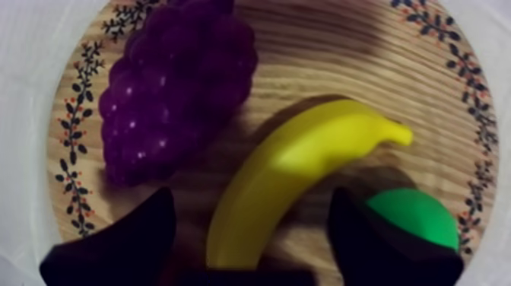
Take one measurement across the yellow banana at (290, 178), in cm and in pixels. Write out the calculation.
Actual span ≈ 11.0 cm
Endpoints: (207, 245), (375, 111)
Apparent span = √((375 − 207)² + (245 − 111)²) = 215 px
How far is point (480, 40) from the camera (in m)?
0.16
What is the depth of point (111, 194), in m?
0.16
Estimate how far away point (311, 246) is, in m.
0.17
